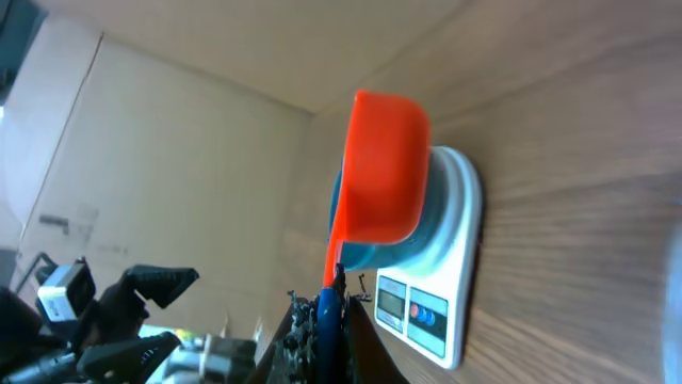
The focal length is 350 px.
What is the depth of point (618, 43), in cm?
25.9
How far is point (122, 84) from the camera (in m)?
0.92
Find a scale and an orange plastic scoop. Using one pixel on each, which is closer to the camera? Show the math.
Scale: pixel (422, 284), depth ≈ 36.2 cm
Orange plastic scoop: pixel (382, 190), depth ≈ 11.4 cm
Depths: 11.4 < 36.2
Answer: orange plastic scoop
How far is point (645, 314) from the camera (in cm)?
20.3
